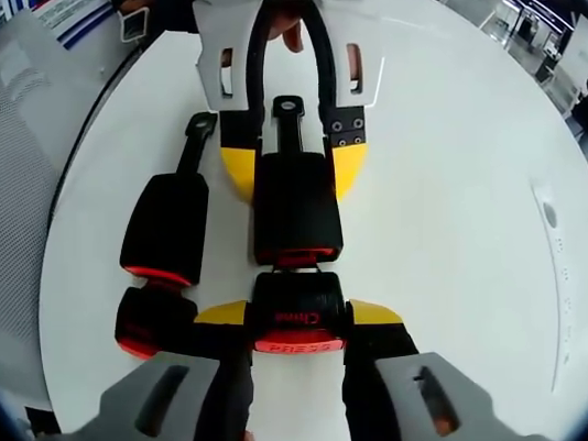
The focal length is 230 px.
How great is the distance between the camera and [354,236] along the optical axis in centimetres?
16.1

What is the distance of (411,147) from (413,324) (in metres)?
0.158

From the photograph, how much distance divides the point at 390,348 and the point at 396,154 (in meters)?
0.173

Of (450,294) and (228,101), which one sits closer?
(228,101)

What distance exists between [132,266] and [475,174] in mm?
310

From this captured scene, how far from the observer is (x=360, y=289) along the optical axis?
0.146 meters

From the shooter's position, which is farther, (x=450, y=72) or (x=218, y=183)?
(x=450, y=72)

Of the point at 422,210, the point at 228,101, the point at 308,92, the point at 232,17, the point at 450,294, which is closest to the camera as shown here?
the point at 232,17

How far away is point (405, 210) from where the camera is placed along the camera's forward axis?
0.561 feet

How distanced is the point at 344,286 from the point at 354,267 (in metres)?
0.015

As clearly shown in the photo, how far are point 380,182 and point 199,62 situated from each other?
15.5 centimetres

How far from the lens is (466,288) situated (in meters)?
0.146

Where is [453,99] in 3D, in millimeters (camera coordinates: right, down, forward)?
(230, -168, 244)

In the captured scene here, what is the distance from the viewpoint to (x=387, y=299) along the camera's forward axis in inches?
5.67

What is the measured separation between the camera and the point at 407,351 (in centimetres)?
6.5

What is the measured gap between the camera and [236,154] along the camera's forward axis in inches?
4.98

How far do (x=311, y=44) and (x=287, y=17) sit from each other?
0.225m

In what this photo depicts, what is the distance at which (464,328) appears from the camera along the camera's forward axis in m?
0.133

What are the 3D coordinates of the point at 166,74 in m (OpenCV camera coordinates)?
(-0.176, -0.201, 0.242)

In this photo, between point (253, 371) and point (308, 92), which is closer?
point (253, 371)

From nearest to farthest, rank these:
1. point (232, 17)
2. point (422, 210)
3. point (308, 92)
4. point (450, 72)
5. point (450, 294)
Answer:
point (232, 17)
point (450, 294)
point (422, 210)
point (308, 92)
point (450, 72)

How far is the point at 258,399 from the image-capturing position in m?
0.115

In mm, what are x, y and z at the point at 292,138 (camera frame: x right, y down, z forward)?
(-1, -63, 170)
